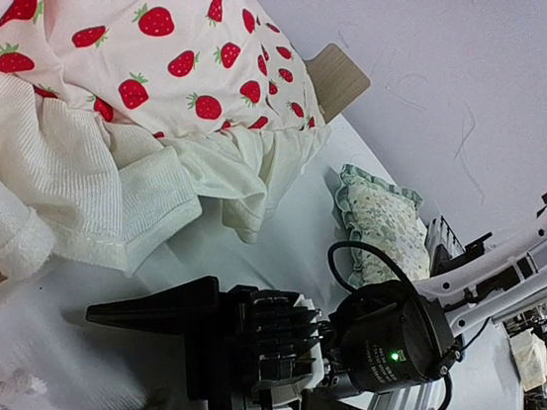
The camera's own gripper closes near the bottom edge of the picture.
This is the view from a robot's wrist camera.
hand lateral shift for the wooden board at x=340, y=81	5 inches to the right.
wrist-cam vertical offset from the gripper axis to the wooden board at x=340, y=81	4 inches up.
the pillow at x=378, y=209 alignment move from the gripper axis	7 inches to the right, 3 inches down.
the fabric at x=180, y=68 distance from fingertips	6 inches.
